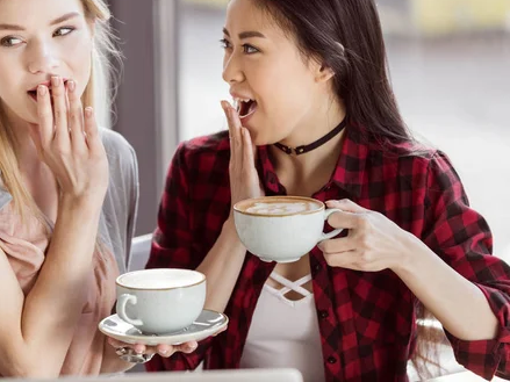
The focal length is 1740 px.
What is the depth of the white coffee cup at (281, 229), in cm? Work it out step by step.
Endpoints: (236, 229), (343, 229)
Real size ≈ 12.5 cm
Apparent size = 343 − 236 = 107 px
Depth = focal length × real size ÷ apparent size = 1740 × 12.5 ÷ 107 = 203.3 cm
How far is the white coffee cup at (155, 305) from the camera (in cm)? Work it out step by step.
Endpoints: (116, 301), (205, 301)
Real size ≈ 10.3 cm
Apparent size = 205 − 116 = 89 px
Depth = focal length × real size ÷ apparent size = 1740 × 10.3 ÷ 89 = 201.4 cm
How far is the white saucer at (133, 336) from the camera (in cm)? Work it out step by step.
Endpoints: (99, 330), (227, 324)
Real size ≈ 15.0 cm
Apparent size = √((227 − 99)² + (330 − 324)²) = 128 px
Depth = focal length × real size ÷ apparent size = 1740 × 15.0 ÷ 128 = 203.9 cm
